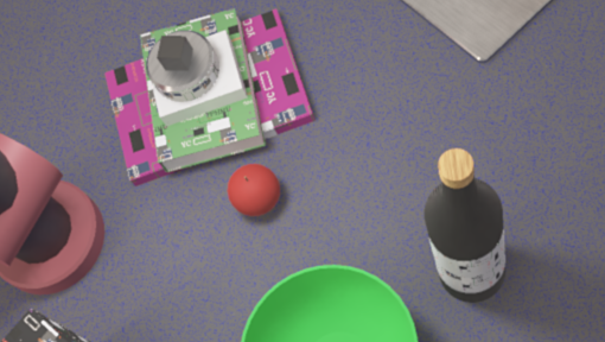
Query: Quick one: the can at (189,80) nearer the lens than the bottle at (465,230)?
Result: No.
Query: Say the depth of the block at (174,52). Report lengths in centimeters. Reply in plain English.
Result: Seen from the camera, the block at (174,52) lies at a depth of 110.8 cm.
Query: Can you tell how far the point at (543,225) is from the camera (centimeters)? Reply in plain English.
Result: The point at (543,225) appears at a camera distance of 107.8 cm.
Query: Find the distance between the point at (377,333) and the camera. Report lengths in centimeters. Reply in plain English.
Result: The point at (377,333) lies at roughly 105.8 cm from the camera.
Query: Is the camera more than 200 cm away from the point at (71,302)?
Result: No.
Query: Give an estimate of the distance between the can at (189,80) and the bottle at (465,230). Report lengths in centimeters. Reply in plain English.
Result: The bottle at (465,230) lies at a distance from the can at (189,80) of about 41.4 cm.
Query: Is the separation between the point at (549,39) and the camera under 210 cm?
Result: Yes.
